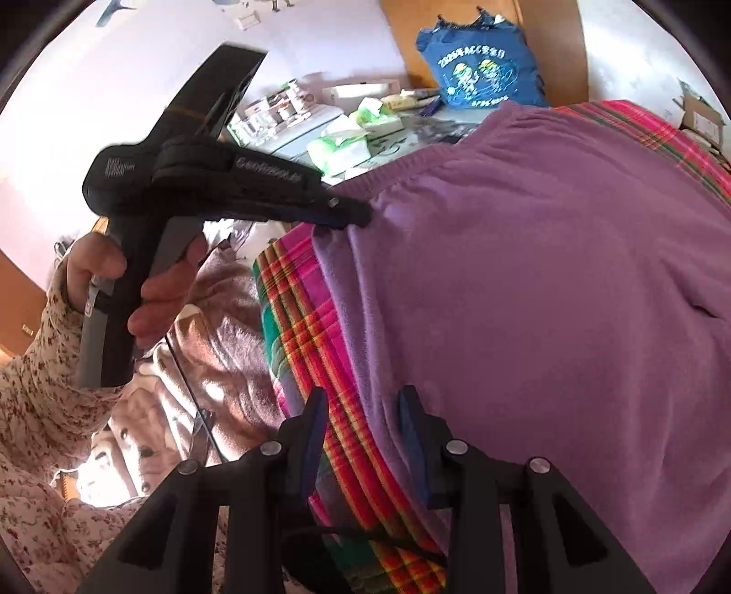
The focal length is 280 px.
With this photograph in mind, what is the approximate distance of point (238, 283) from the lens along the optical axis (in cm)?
69.3

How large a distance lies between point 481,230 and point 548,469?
14.2 centimetres

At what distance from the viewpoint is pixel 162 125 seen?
8.1 cm

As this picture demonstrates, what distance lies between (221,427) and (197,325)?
0.290 metres

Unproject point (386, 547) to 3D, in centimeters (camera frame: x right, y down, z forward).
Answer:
(1.1, 10.9, 10.3)

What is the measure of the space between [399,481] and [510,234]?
0.153 meters

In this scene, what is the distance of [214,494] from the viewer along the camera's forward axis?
0.063m

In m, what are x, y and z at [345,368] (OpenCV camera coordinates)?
(-0.010, 0.028, 0.160)

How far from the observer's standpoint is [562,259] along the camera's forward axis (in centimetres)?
13.1

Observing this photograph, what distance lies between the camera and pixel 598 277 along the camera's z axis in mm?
117

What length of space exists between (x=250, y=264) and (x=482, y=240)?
0.725 meters

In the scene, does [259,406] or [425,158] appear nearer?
[425,158]

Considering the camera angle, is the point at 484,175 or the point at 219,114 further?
the point at 484,175

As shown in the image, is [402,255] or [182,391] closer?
[402,255]

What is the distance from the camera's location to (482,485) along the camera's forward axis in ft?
0.197

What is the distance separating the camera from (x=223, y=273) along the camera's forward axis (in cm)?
73.0

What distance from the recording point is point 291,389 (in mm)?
168
